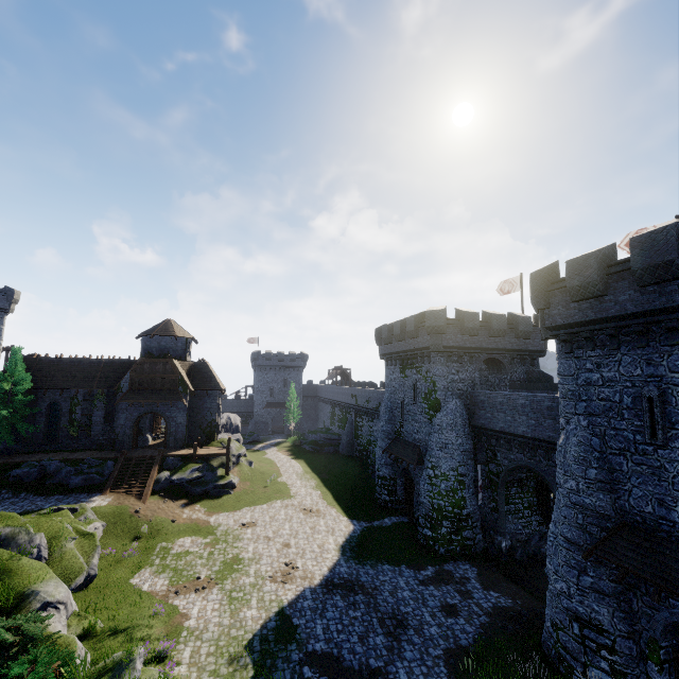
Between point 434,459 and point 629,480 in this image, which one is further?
point 434,459

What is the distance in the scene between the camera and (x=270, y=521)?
2691cm

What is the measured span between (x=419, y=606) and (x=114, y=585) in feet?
53.9

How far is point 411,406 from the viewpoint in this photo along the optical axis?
29453mm

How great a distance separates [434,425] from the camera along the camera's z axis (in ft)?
84.7

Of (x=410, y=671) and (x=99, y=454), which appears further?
(x=99, y=454)

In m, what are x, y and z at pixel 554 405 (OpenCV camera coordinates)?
(12.19, 3.76, 19.27)

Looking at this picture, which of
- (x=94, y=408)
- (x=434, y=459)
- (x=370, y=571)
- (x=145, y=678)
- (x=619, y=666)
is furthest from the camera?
(x=94, y=408)

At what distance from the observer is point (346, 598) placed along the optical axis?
58.3ft

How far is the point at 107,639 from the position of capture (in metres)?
14.0

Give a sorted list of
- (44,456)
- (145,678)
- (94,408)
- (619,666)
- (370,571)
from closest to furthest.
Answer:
(145,678) < (619,666) < (370,571) < (44,456) < (94,408)

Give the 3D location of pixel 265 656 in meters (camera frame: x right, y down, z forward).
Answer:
(-3.02, 12.96, 13.89)

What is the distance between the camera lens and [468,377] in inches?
1042

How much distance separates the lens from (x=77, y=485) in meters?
27.3

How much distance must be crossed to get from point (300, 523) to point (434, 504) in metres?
10.5

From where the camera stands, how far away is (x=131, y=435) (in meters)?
33.0

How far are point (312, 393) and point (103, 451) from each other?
47161mm

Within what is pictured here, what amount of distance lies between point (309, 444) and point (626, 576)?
46840 mm

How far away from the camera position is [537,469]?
67.2 feet

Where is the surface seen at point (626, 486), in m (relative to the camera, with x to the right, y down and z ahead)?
(11.02, 5.64, 13.03)

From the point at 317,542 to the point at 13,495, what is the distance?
23.4 metres

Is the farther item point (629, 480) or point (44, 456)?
point (44, 456)

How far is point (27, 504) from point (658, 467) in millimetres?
36697
